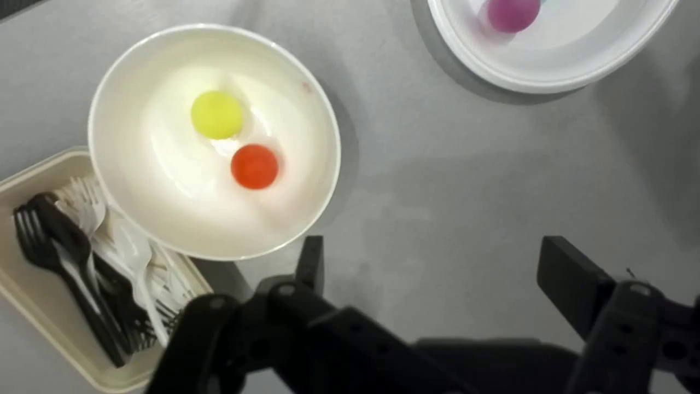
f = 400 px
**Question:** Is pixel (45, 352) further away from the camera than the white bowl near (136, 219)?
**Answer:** Yes.

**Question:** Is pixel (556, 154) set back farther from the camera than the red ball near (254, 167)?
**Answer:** Yes.

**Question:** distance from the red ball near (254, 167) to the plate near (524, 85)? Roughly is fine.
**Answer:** Looks like 10 in.

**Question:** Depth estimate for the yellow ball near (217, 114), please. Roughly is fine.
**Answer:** Depth: 13 in.

